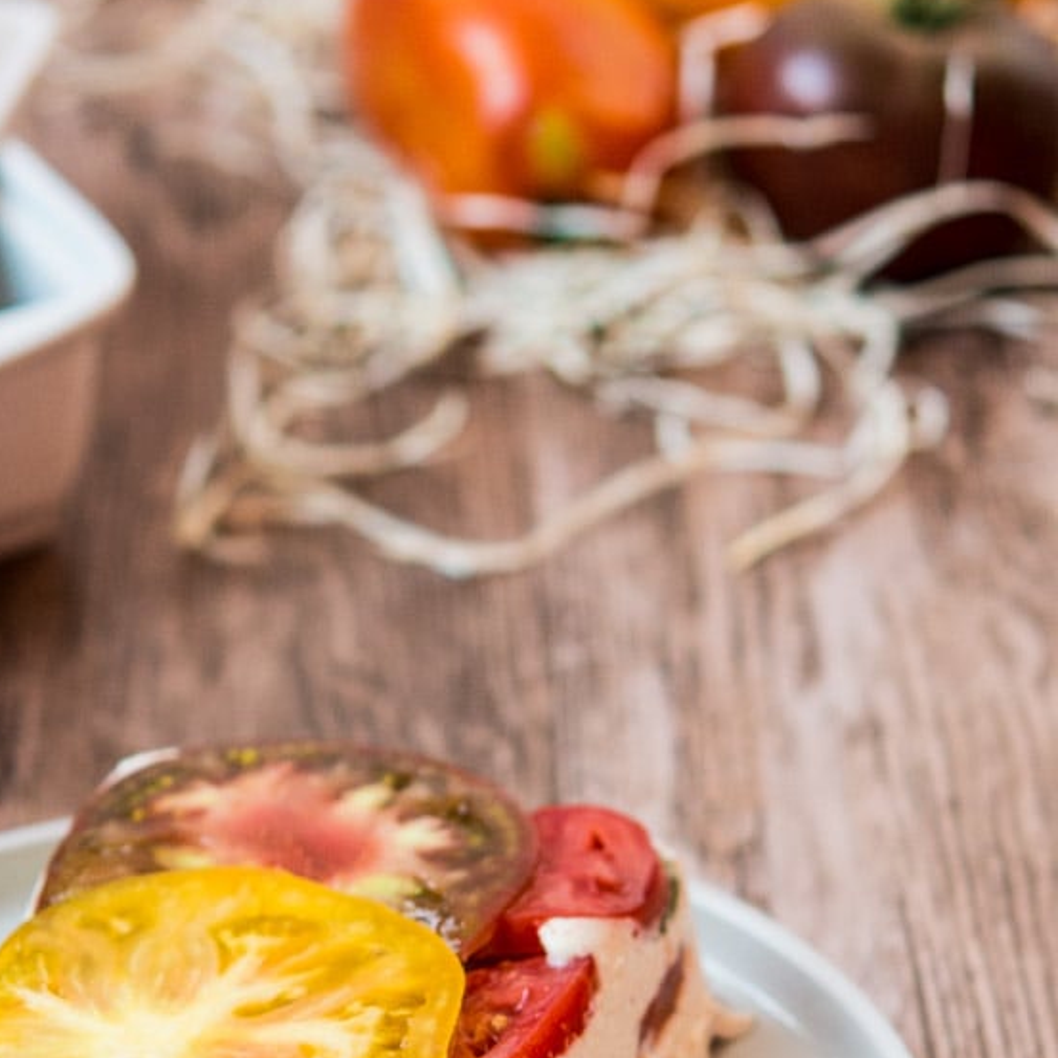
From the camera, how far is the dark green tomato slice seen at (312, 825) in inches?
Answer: Approximately 26 in
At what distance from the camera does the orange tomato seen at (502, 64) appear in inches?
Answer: Approximately 38 in
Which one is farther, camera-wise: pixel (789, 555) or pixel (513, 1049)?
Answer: Pixel (789, 555)
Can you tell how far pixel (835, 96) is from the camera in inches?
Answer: Approximately 38 in
